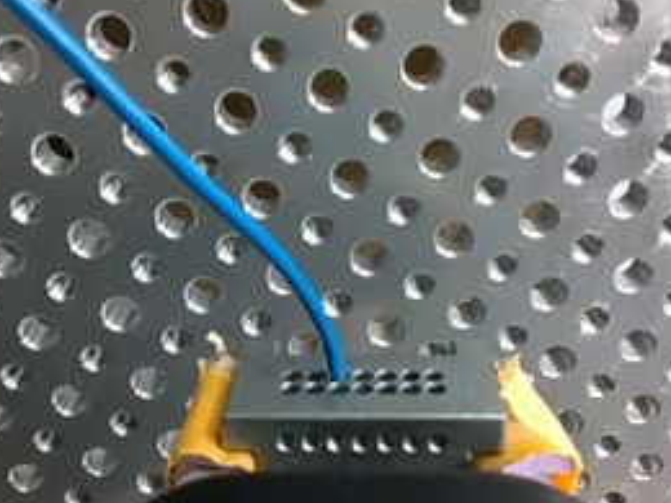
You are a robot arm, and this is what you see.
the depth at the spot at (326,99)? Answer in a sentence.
In this image, the depth of the spot at (326,99) is roughly 17.2 cm.
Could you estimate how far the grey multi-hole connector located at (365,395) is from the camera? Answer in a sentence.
The distance from the camera to the grey multi-hole connector located at (365,395) comes out to 11.1 cm.
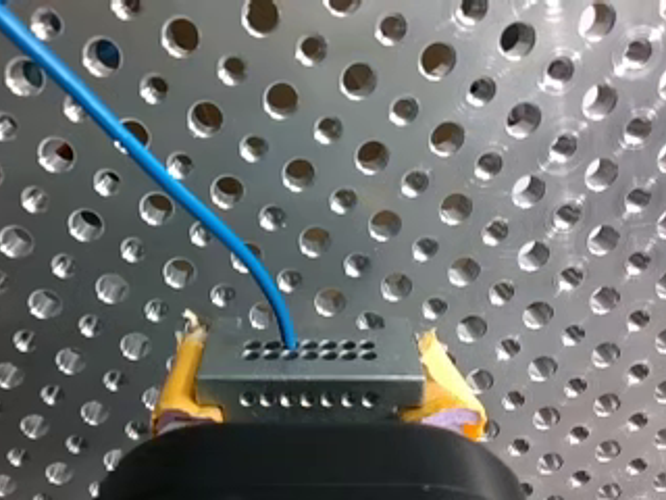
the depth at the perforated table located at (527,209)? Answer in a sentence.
In this image, the depth of the perforated table located at (527,209) is roughly 18.0 cm.
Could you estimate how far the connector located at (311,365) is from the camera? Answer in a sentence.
The distance from the camera to the connector located at (311,365) comes out to 11.3 cm.
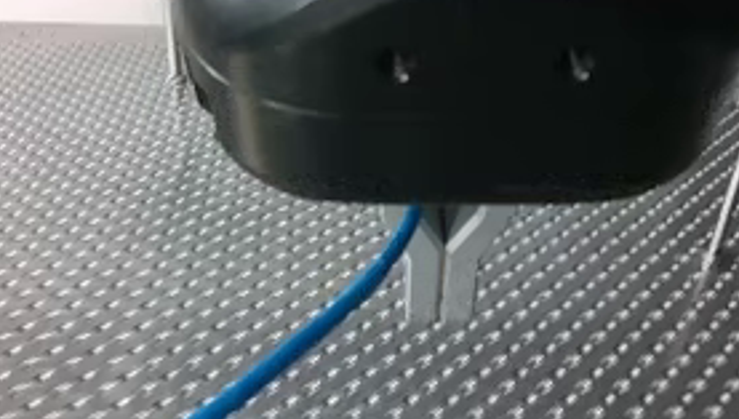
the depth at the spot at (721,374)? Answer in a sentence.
In this image, the depth of the spot at (721,374) is roughly 42.1 cm.
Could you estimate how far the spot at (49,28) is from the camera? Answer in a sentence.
The distance from the camera to the spot at (49,28) comes out to 86.8 cm.
